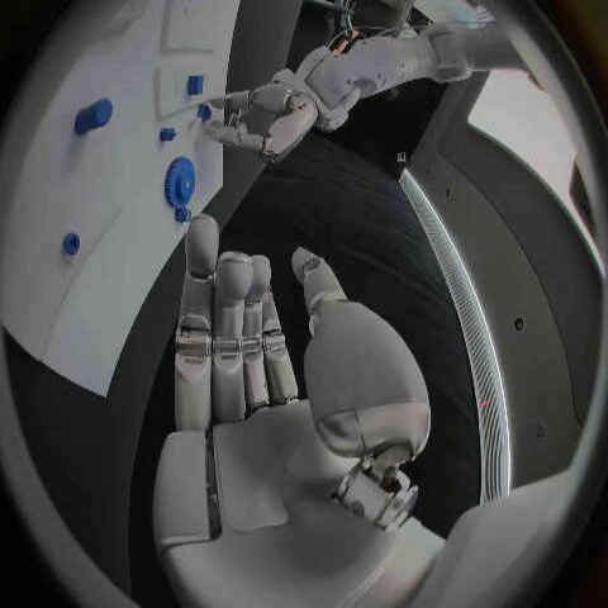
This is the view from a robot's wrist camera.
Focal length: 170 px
1. Using depth, how far is the gear located at <179, 184> from the spot at pixel <155, 219> in cm?
About 5.0 centimeters
2. In this picture, how far from the camera is the gear located at <179, 184> in cm?
About 17.5 centimeters
3. what depth is the spot at pixel <246, 207> at
In cm, please.
About 119.8 centimeters
